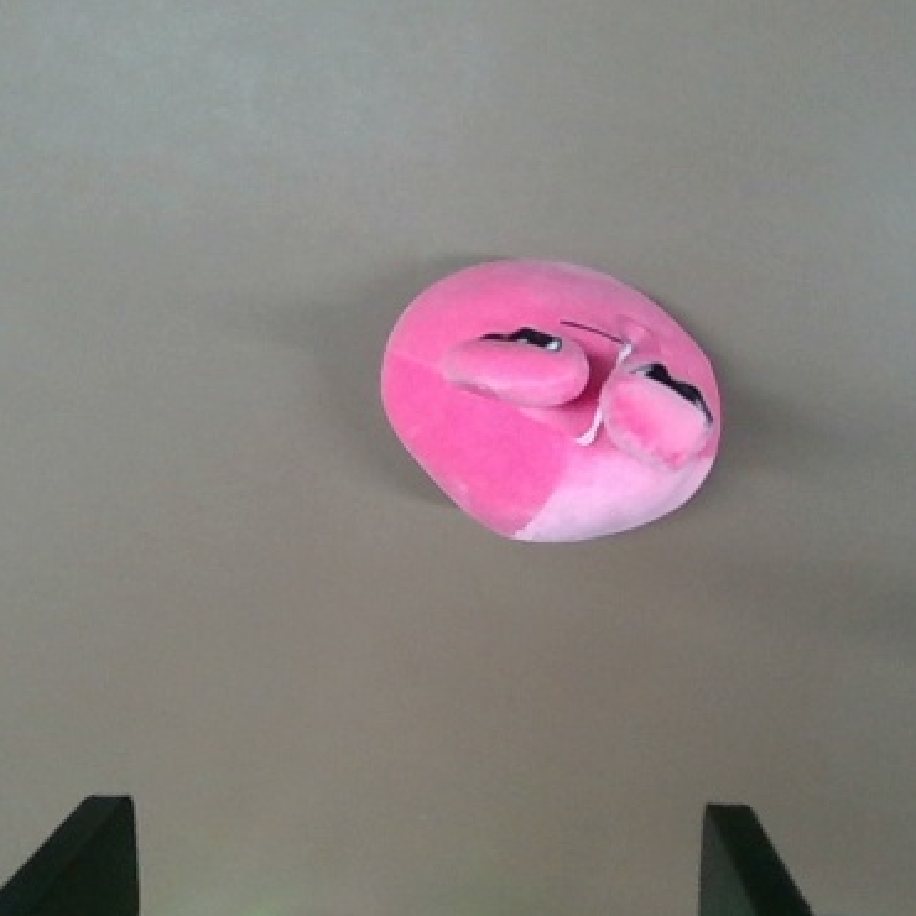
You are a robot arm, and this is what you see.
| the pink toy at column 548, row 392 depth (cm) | 40 |
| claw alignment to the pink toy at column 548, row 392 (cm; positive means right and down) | (+4, -9) |
